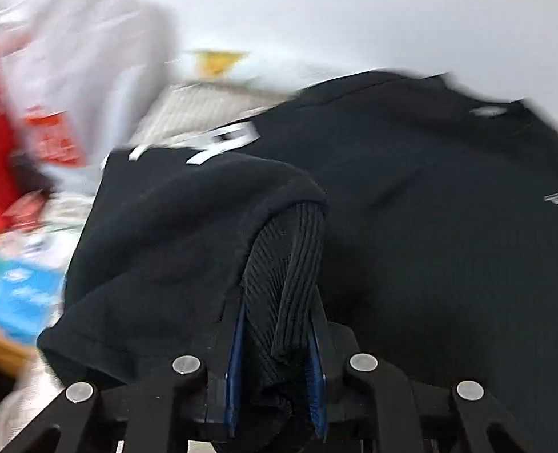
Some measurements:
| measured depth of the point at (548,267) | 12.3 inches |
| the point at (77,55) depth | 12.8 inches |
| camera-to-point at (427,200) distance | 13.6 inches |
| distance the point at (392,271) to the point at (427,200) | 4.5 inches |
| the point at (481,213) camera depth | 13.9 inches |
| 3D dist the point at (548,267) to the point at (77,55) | 23.4 inches |
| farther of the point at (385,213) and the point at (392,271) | The point at (385,213) |
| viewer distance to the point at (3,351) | 12.7 inches |
